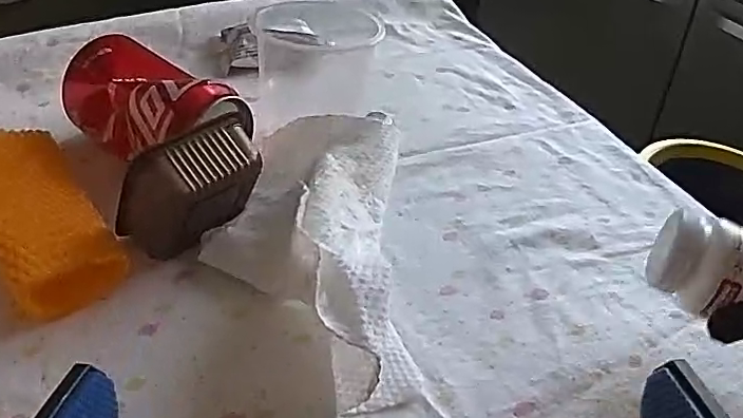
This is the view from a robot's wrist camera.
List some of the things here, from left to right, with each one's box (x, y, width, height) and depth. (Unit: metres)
1. red soda can: [62, 35, 191, 127], 0.332 m
2. brown plastic container: [116, 114, 146, 146], 0.275 m
3. white paper towel: [199, 115, 217, 300], 0.269 m

